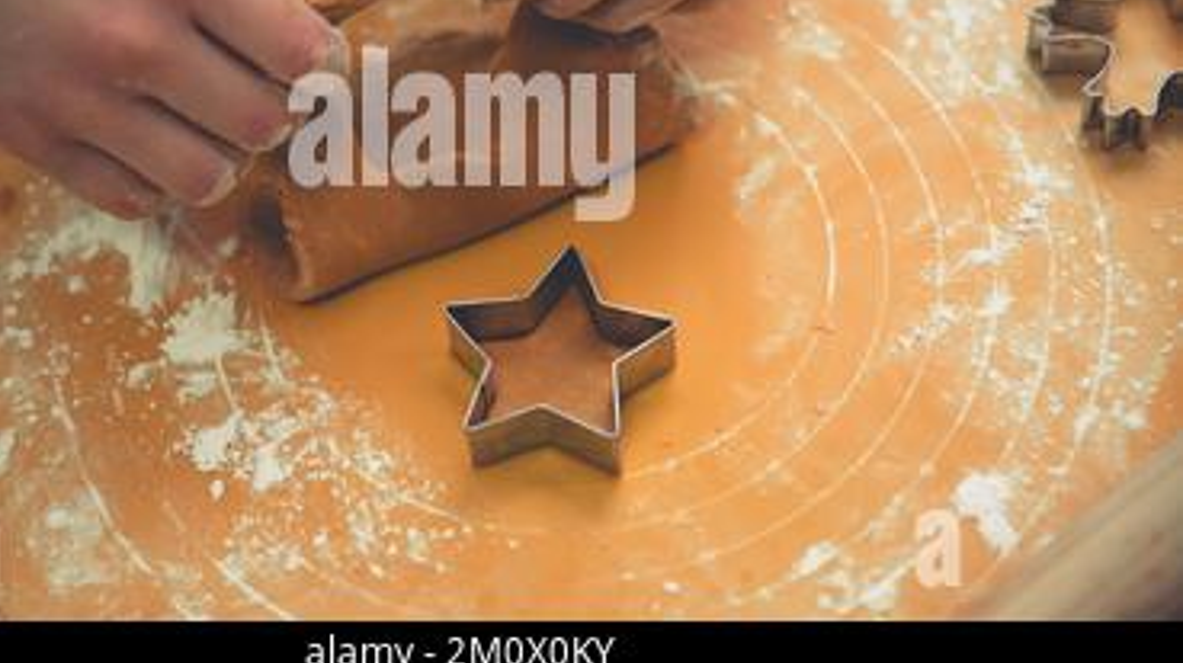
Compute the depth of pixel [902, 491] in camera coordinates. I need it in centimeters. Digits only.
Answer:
74.6
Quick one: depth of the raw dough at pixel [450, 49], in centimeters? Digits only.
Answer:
80.3
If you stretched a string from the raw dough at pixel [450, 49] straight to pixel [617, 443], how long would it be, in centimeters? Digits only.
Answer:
13.3
